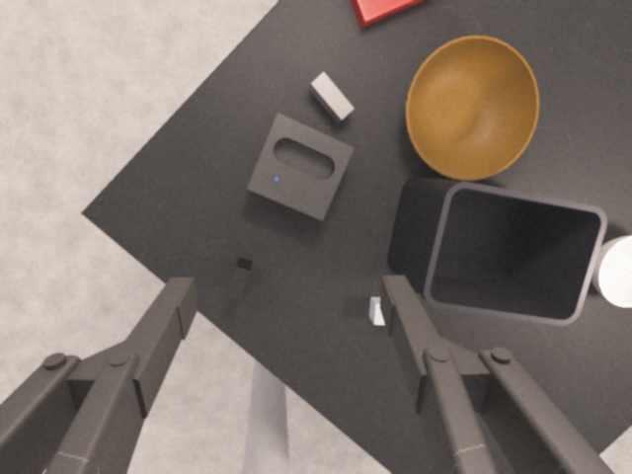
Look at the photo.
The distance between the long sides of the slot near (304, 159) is 3.1 centimetres.
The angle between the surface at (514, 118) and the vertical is 33 deg.
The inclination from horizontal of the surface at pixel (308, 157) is 0 deg.
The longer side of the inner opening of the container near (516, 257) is 18.0 centimetres.
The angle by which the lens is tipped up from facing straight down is 12 deg.
